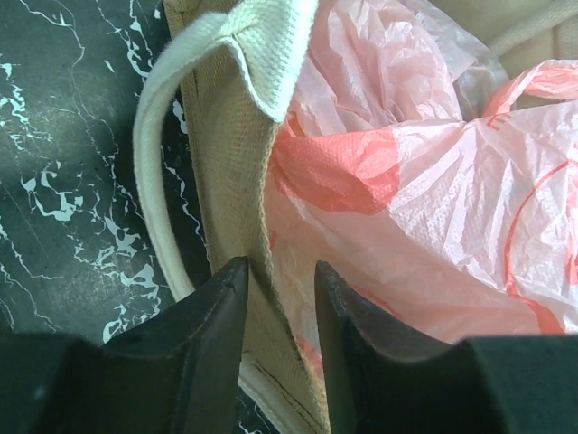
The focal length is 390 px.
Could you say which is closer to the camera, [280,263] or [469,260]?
[469,260]

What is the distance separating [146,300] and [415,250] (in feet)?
0.869

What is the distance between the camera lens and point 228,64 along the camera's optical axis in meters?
0.130

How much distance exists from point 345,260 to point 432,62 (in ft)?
0.349

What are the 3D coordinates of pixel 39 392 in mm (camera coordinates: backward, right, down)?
(-30, -20, 14)

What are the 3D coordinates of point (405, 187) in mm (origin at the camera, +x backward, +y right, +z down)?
(-149, 44, -11)

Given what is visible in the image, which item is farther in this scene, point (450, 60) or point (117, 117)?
point (117, 117)

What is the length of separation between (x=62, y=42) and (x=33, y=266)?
0.550ft

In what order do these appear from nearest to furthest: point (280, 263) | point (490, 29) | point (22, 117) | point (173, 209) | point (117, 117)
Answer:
point (280, 263) → point (490, 29) → point (22, 117) → point (117, 117) → point (173, 209)

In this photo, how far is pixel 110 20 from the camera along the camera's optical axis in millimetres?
300

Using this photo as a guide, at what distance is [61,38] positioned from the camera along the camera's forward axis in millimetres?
284

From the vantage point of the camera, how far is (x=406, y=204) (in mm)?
149

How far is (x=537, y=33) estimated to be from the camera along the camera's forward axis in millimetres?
211

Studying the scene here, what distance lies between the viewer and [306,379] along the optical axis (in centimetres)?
14.3

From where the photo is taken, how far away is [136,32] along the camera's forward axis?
31.1cm

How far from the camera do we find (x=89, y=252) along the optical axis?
1.023 ft

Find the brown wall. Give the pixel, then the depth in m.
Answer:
[226,172], 0.144 m

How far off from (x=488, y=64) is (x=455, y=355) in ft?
0.765
